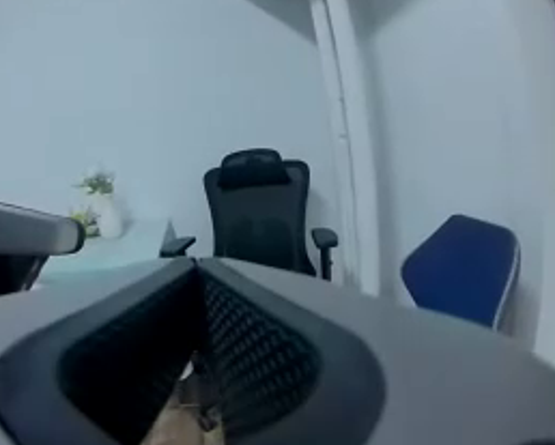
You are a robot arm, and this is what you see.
1. What's the z-distance of the blue chair at <459, 265> from the camera?
Depth: 0.88 metres.
2. Now determine: the point at <132, 130> or the point at <338, 65>, which is farther from the camera?
The point at <132, 130>, by depth.
3. Compute the norm of the vector from the point at <151, 149> to the blue chair at <459, 265>.
Estimated: 1.42 metres.
4. How far back from the lens is the point at <274, 125>?
Maybe 1.72 metres.
5. Which is further off, the point at <151, 149> or the point at <418, 130>?
My answer is the point at <151, 149>.
6. What depth does the camera see the point at <18, 151> at?
Approximately 1.42 metres.
7. Report the point-to-point distance between the point at <338, 65> and the point at <274, 125>.
Looks like 0.56 metres.
